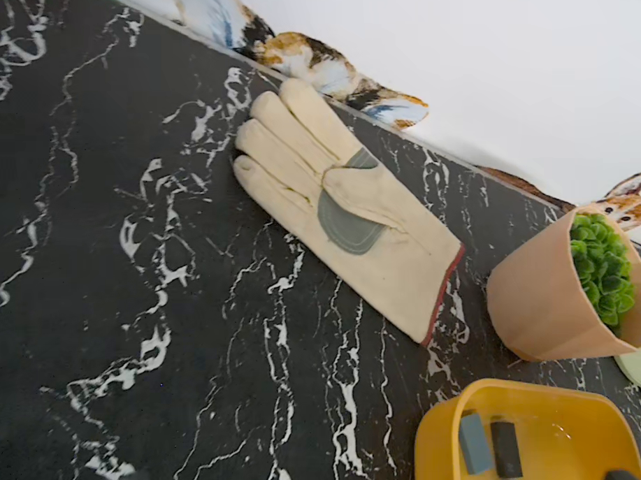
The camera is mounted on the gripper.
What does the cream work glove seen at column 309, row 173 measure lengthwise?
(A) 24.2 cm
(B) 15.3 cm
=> A
